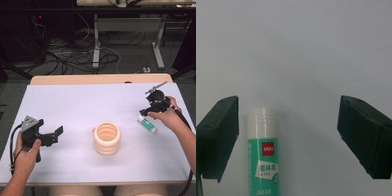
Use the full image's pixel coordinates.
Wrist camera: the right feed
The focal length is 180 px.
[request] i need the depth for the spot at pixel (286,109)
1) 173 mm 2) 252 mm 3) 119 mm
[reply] 1)
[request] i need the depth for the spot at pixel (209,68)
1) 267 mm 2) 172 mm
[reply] 2)
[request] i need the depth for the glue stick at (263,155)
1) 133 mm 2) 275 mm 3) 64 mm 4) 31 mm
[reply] 1)
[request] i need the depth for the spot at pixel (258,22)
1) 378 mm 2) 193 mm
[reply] 2)
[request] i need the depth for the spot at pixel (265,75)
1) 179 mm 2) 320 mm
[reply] 1)
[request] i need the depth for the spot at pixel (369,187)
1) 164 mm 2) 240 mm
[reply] 1)
